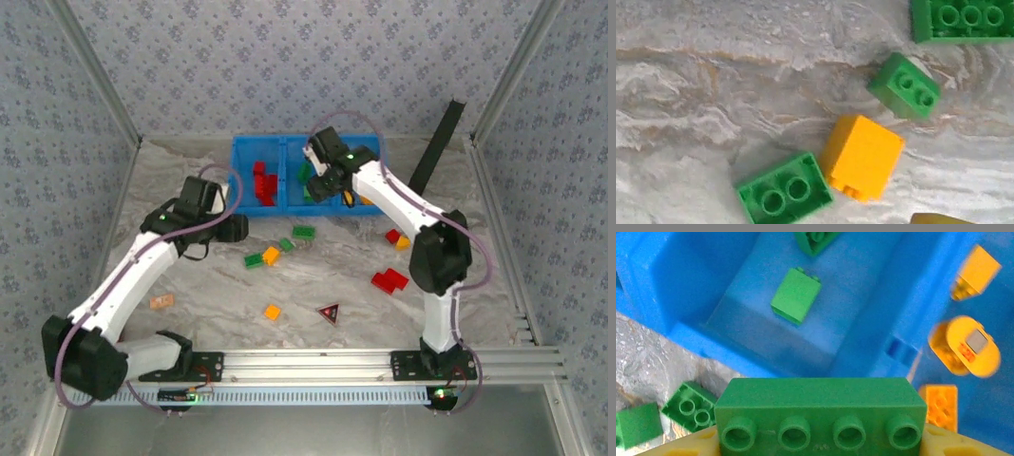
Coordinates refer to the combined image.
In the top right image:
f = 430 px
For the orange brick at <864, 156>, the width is 4 centimetres.
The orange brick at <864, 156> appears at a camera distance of 24 centimetres.
